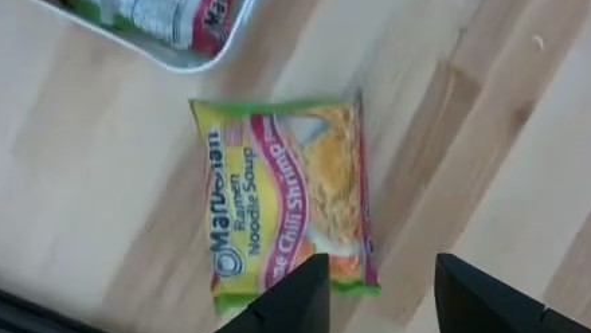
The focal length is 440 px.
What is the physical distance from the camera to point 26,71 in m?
0.302

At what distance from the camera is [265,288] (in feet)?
0.915

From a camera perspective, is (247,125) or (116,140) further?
(116,140)

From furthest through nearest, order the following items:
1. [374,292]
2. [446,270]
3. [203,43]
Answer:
[374,292] > [203,43] > [446,270]

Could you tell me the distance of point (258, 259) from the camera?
27.6cm

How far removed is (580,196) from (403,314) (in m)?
0.170

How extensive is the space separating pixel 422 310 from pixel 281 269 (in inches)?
5.02

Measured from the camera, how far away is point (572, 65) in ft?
1.022

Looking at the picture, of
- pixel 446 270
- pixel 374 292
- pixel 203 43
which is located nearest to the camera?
pixel 446 270

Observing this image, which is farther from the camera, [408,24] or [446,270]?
[408,24]

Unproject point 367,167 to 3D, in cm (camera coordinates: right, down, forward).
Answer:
(5.3, 0.1, 31.4)

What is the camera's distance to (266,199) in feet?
0.897

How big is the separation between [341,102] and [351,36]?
5.3cm

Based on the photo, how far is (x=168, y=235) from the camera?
0.314 metres

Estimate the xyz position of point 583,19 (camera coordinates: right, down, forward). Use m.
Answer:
(0.214, -0.110, 0.309)

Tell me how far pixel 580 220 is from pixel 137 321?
349 mm

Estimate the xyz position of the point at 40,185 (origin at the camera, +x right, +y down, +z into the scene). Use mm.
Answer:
(-169, 14, 309)

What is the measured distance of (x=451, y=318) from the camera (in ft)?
0.285

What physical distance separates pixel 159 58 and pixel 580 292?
1.168 feet

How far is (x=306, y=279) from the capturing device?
8.7 cm

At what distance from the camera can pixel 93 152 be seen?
12.12 inches

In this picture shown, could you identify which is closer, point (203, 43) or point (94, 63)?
point (203, 43)
